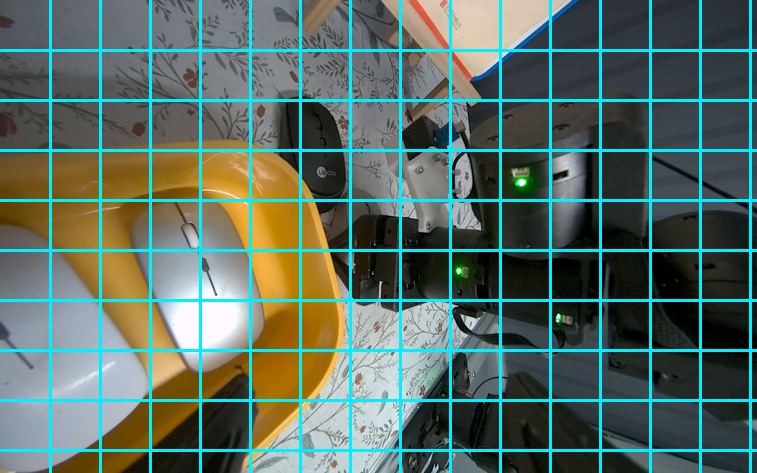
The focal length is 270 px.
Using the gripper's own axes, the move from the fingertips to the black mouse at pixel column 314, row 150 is 5.4 cm to the left, 4.7 cm up and 17.1 cm forward.
